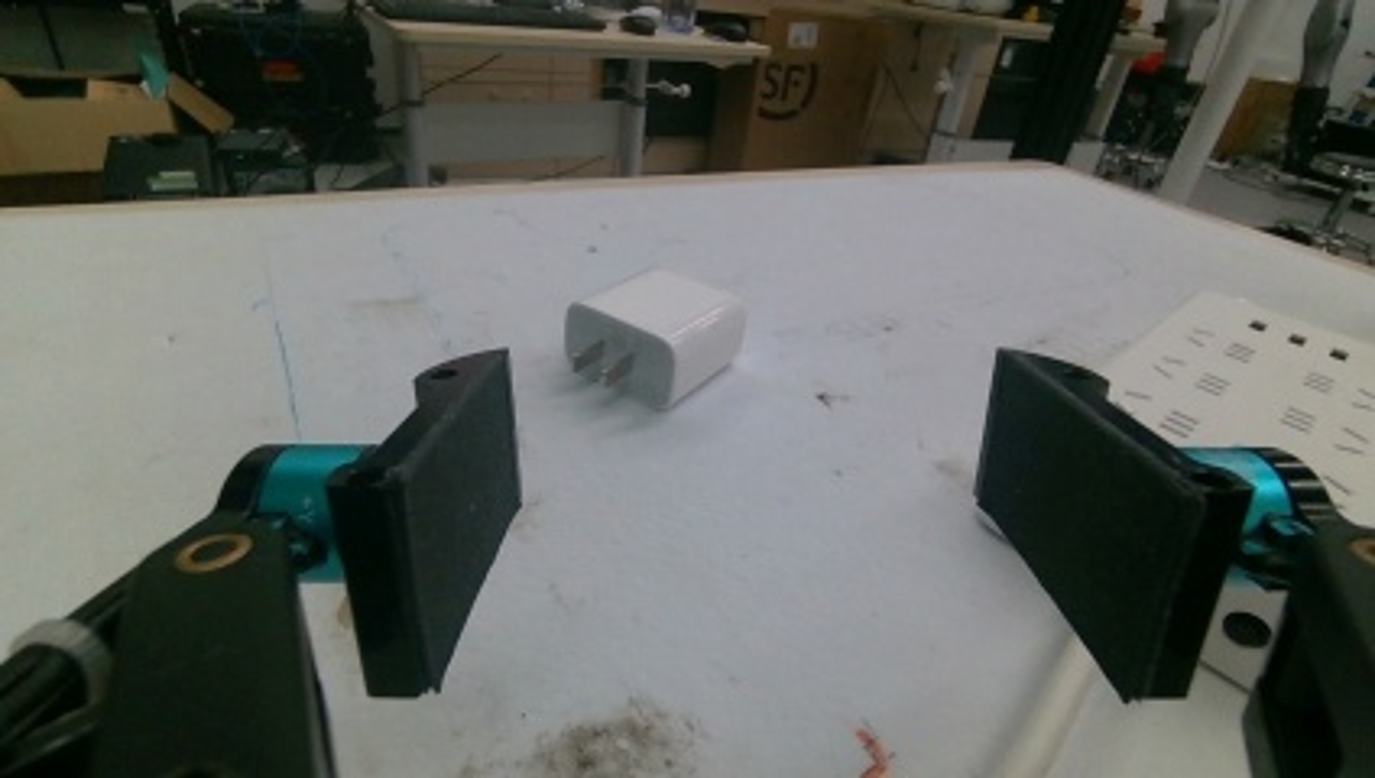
Give me the range from the camera to the strip @ column 1256, row 380.
a) 7.9cm
b) 25.0cm
c) 4.4cm
d) 14.0cm
b) 25.0cm

Looking at the adapter @ column 656, row 335, how wide is it?
a) 9.7cm
b) 5.8cm
c) 3.5cm
b) 5.8cm

Need depth of the adapter @ column 656, row 335 from the camera.
a) 38.0cm
b) 22.9cm
b) 22.9cm

